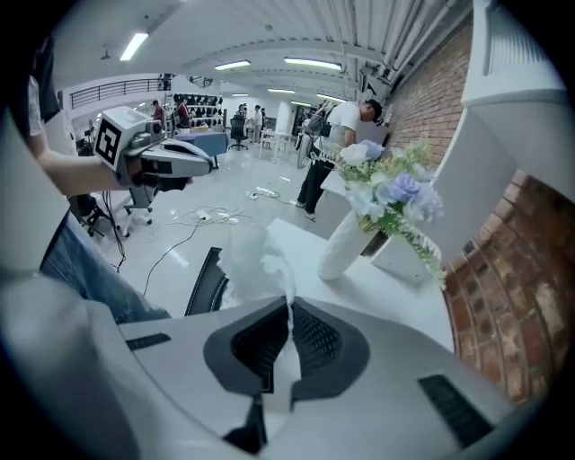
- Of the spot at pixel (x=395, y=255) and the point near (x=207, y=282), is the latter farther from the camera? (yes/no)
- no
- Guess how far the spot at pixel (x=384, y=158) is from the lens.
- about 0.16 m
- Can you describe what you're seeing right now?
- I see a bright, open indoor space with people in it, a vase of flowers on a white table beside a brick wall, and a person on the left holding a gripper device, with my own gripper in the foreground.
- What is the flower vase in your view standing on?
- The vase is standing on a white table.
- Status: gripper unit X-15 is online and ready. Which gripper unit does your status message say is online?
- The status message says gripper unit X-15 is online.
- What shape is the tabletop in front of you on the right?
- The tabletop has a rounded, curved edge.
